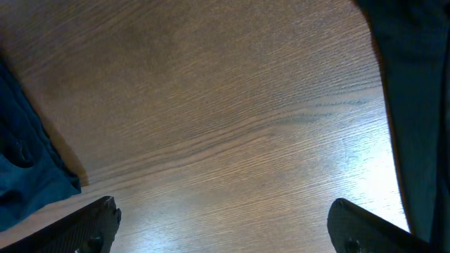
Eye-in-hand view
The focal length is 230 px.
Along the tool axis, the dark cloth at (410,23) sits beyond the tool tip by 0.14 meters.
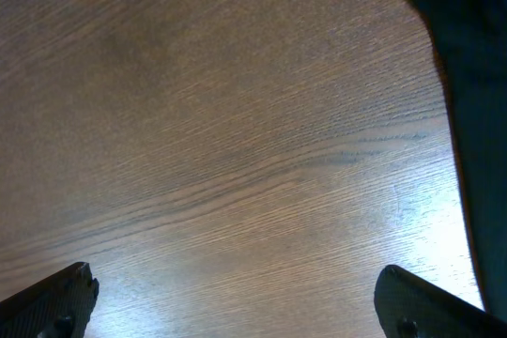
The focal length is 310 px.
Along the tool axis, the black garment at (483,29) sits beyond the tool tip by 0.15 meters.
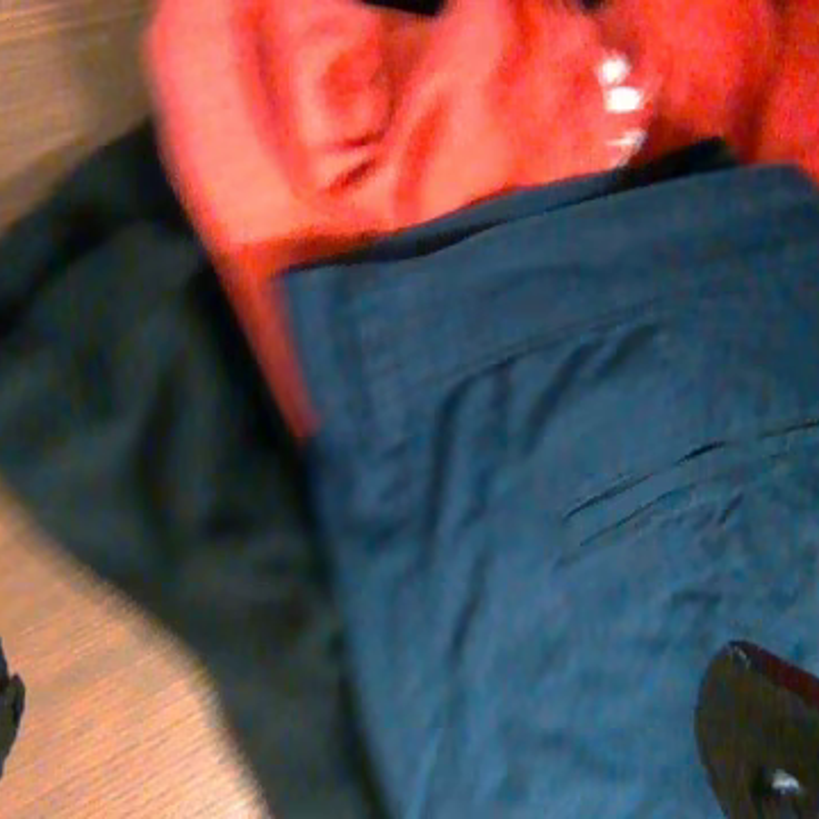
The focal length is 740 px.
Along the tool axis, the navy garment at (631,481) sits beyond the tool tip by 0.14 meters.
